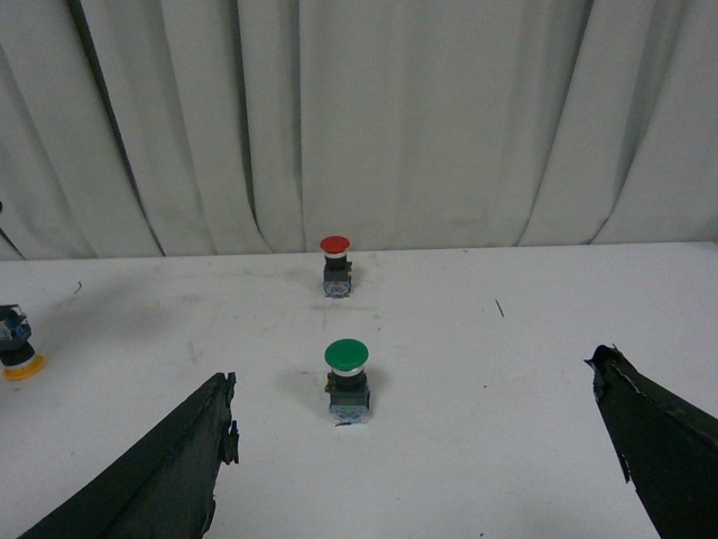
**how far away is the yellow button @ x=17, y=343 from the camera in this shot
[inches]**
It's 18.2 in away.

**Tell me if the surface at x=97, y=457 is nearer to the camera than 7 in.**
no

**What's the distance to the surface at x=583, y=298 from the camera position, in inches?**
It's roughly 22.8 in from the lens.

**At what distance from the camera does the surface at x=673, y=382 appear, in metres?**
Depth: 0.448 m.

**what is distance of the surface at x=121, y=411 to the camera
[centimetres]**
43.6 cm from the camera.

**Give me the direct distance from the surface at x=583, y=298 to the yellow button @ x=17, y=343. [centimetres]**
Close to 66.2 cm.

